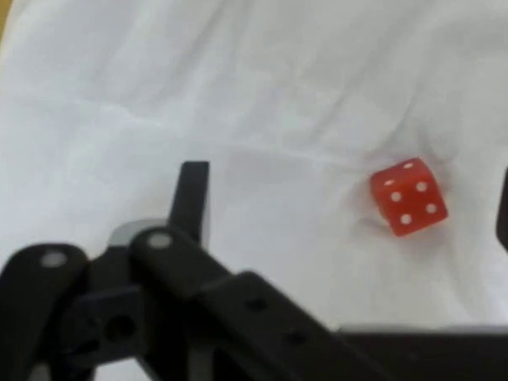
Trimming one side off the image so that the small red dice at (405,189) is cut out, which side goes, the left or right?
Right
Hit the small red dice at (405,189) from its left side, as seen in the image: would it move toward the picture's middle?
No
